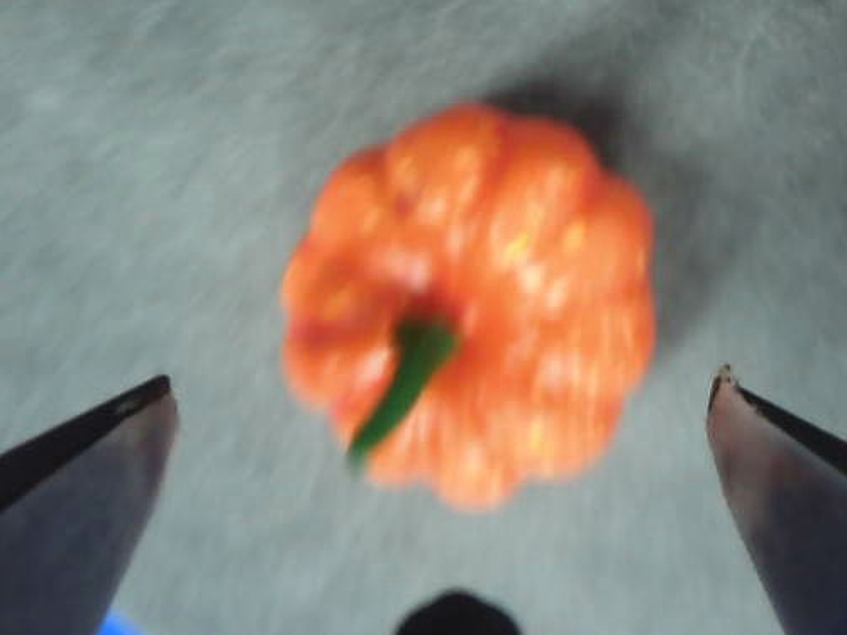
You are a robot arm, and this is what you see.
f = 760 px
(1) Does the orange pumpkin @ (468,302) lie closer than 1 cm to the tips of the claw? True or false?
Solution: False
